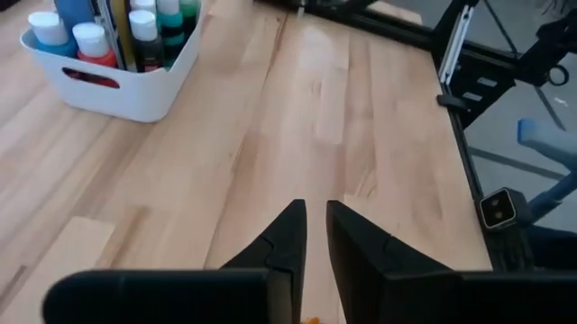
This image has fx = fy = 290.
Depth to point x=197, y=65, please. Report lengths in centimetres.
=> 45.2 centimetres
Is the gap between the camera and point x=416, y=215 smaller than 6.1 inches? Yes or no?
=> No
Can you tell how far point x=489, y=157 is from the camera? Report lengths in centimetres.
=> 186.7 centimetres
